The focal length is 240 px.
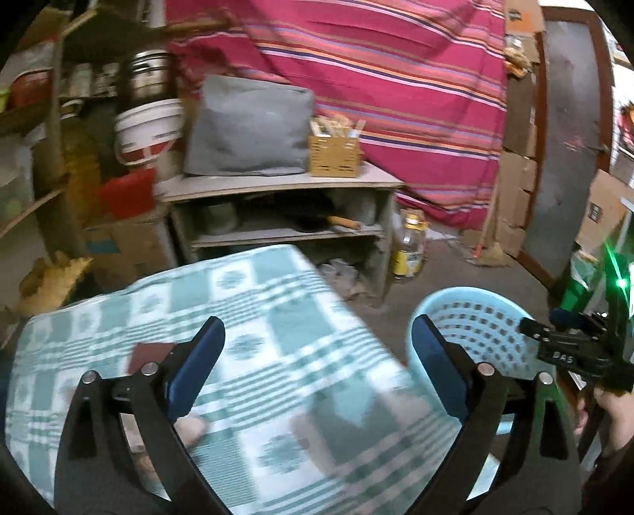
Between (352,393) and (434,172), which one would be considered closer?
(352,393)

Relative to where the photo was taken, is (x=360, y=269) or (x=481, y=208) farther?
(x=481, y=208)

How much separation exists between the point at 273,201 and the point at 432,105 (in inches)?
35.30

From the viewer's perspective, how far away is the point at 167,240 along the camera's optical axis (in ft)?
2.134

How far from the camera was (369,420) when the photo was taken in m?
0.204

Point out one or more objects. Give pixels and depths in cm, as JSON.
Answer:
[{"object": "small dark red-brown square", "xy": [148, 352], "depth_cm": 25.2}, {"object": "green-and-white checked tablecloth", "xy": [277, 356], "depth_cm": 28.0}, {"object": "basket", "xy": [475, 317], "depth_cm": 35.4}]

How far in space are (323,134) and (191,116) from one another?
588 mm

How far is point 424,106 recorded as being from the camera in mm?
934

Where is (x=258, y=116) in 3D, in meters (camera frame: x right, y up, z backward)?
(-0.180, 0.423, -0.664)

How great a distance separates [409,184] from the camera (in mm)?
1140

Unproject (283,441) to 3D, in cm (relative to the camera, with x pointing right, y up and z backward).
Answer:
(-3.2, -18.6, -18.6)

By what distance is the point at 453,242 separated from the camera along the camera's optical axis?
58.54 inches

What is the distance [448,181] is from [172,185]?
1.323m

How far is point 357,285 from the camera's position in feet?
3.518

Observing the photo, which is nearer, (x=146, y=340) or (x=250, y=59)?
(x=146, y=340)

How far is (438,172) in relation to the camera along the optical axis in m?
1.124

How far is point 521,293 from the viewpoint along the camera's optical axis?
1.029 m

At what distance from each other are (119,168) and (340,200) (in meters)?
0.919
